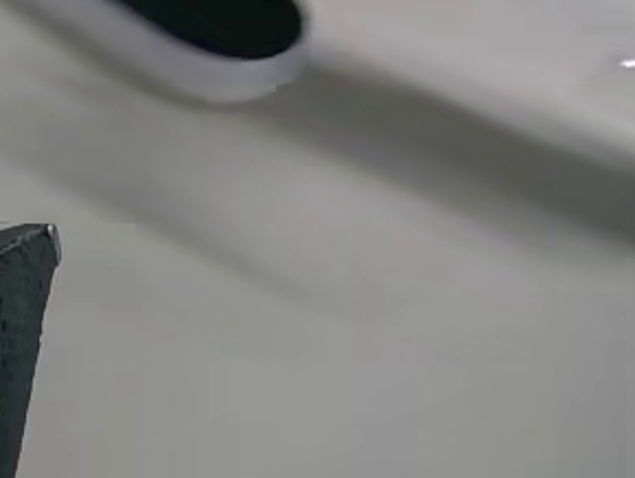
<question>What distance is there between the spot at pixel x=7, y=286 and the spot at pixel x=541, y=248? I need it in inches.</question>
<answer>11.4 inches</answer>
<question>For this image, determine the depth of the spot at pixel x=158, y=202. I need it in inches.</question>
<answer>11.8 inches</answer>
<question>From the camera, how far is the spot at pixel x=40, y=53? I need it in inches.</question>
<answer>12.9 inches</answer>
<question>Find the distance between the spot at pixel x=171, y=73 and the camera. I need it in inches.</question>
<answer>13.4 inches</answer>
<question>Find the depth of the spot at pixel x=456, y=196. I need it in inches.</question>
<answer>13.9 inches</answer>
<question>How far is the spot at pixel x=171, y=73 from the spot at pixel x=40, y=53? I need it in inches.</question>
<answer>2.0 inches</answer>
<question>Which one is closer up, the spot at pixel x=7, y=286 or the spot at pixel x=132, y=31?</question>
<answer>the spot at pixel x=7, y=286</answer>
